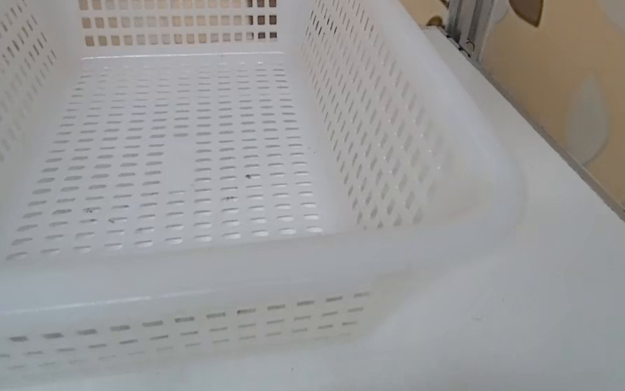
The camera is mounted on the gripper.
**depth from camera for the spot at 438,360
A rough figure will do. Reply in plain English.**
Somewhere near 23cm.

**depth from camera for the spot at 40,169
A rough figure will do. Reply in plain English.**
Somewhere near 30cm.

**depth from camera for the spot at 581,118
A rough figure will do. Reply in plain English.**
Somewhere near 41cm.

**depth from camera for the spot at 126,289
A rough figure will do. Reply in plain English.**
Somewhere near 12cm.

**depth from camera for the spot at 405,214
A rough figure will do. Reply in plain English.**
Somewhere near 21cm.

**depth from camera for the spot at 96,387
A rough figure will do. Reply in plain English.**
Somewhere near 21cm.

